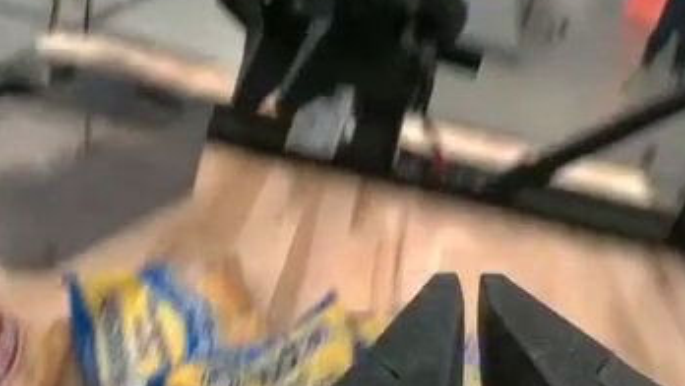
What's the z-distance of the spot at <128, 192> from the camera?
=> around 51.9cm
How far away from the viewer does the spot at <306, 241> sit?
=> around 57.3cm
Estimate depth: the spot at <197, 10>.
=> around 355.1cm
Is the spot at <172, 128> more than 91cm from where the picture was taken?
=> nope
